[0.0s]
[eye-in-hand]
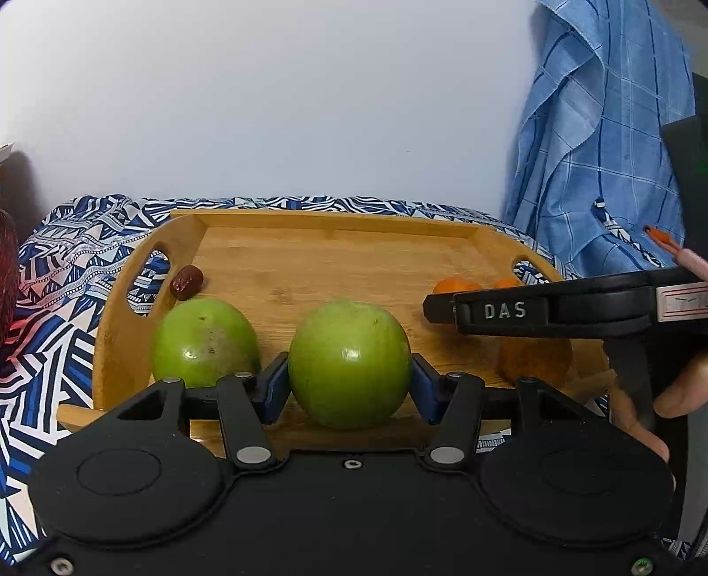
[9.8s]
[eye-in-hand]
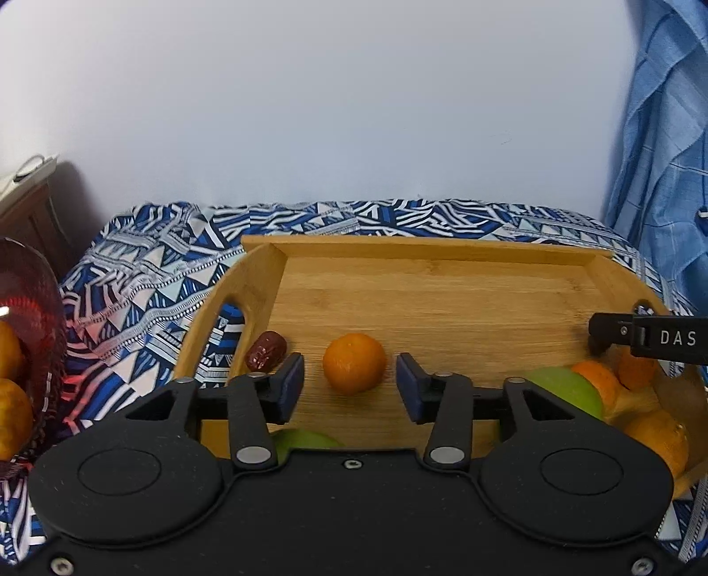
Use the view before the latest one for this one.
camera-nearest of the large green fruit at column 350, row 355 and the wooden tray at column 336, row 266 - the large green fruit
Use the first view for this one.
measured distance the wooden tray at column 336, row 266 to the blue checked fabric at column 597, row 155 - 58 centimetres
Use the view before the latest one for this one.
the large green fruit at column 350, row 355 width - 5 centimetres
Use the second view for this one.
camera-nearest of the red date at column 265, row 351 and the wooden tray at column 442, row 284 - the red date
